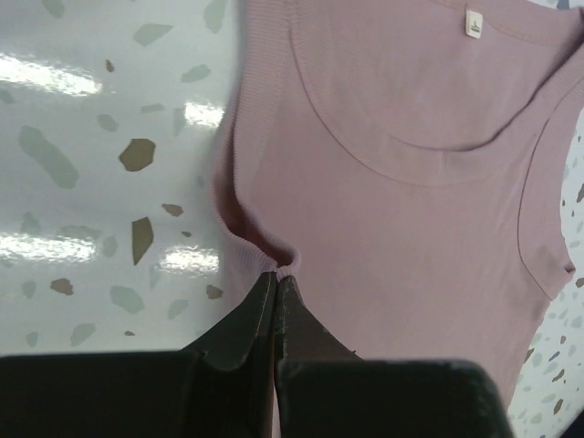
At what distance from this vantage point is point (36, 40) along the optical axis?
0.501 feet

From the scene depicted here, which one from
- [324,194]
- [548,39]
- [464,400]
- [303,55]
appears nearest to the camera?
[464,400]

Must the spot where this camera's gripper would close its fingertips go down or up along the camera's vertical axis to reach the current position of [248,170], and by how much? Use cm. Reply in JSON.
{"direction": "up", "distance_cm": 5.3}

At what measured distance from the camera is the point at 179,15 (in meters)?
0.169

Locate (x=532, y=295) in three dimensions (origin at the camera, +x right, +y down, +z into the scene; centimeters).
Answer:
(21.6, 6.7, 32.4)

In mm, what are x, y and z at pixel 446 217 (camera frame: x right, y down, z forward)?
(110, -3, 263)

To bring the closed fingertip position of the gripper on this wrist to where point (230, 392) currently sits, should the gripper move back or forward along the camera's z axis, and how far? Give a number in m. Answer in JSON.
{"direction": "back", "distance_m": 0.103}

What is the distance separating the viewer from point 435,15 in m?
0.216

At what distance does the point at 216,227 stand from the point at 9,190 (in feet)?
0.322

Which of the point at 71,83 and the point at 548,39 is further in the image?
the point at 548,39

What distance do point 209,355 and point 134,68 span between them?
0.153 metres

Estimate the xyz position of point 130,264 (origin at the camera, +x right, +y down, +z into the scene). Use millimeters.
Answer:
(-91, 23, 192)

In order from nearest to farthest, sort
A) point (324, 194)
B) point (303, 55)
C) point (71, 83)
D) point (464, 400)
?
point (464, 400) < point (71, 83) < point (303, 55) < point (324, 194)

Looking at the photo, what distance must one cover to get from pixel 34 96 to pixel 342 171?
0.161 metres

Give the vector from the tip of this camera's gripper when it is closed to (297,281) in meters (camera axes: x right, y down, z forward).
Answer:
(0.008, 0.014, 0.082)

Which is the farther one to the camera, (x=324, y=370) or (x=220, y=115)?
(x=220, y=115)

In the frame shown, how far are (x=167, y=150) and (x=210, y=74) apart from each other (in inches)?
1.76

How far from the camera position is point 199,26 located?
173mm

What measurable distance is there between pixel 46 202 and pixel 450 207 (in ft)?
0.824

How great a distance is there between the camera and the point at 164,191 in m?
0.188

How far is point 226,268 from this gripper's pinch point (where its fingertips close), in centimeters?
7.3

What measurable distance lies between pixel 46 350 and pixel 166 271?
0.075 meters

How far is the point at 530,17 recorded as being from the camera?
0.240m

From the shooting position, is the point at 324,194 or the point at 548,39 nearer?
the point at 324,194

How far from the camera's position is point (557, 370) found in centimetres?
38.1

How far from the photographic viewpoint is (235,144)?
193 millimetres

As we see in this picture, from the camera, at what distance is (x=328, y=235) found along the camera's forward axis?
0.230 metres
